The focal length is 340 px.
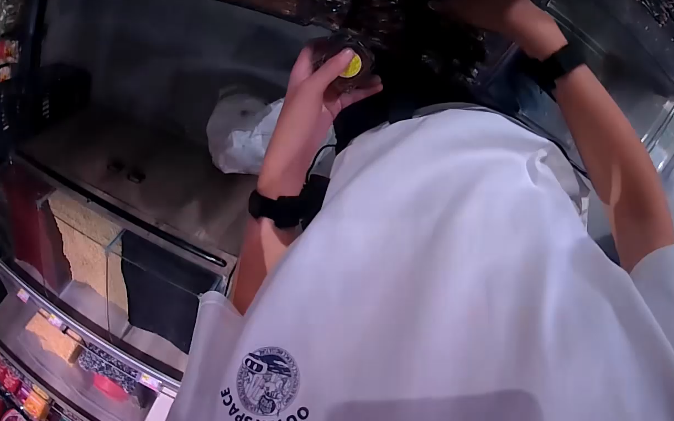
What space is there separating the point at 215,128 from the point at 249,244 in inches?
39.17

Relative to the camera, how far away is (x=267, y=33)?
1291 mm

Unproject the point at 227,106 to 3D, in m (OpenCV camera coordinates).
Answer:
(-0.435, -0.410, 1.247)

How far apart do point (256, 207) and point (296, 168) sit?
0.061 meters

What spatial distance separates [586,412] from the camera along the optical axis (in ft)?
0.378

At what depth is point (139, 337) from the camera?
115.7cm

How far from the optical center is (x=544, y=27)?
25.5cm

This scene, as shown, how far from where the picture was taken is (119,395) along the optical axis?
0.941 m

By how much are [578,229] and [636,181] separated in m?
0.078

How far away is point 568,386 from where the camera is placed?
13.0 cm

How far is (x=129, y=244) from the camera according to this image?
3.192 feet

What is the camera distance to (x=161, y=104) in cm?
136.2

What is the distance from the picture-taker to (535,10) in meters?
0.259

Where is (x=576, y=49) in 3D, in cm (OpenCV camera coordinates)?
(49.4, -36.1, 53.3)

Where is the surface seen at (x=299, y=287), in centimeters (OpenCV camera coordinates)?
(-2.7, 5.4, 23.6)

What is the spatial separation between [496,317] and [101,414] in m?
1.461

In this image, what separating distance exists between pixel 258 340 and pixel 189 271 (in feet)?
2.864

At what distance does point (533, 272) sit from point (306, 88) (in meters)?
0.263
